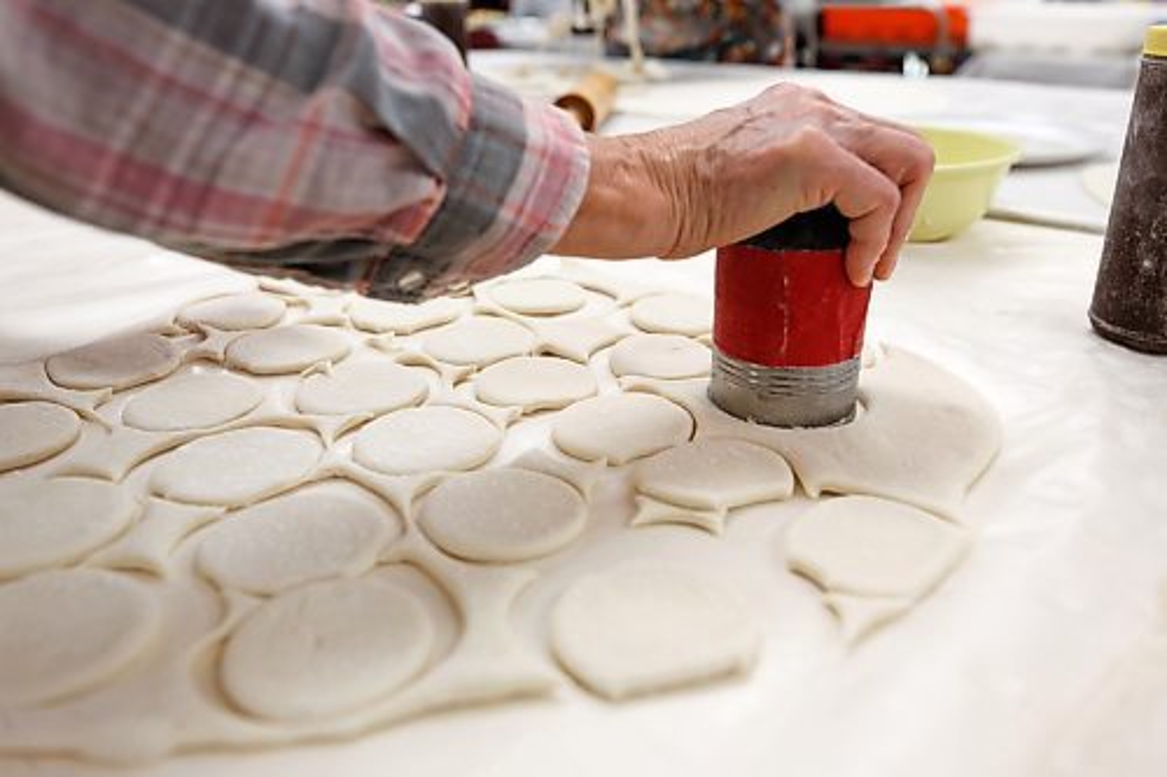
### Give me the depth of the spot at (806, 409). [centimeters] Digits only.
68.7

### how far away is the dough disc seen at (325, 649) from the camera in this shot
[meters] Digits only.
0.541

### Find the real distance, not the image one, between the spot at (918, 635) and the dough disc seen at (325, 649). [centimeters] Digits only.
23.1

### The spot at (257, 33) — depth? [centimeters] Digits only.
51.4

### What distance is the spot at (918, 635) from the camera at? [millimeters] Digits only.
556

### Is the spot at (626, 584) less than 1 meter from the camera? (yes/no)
Yes.

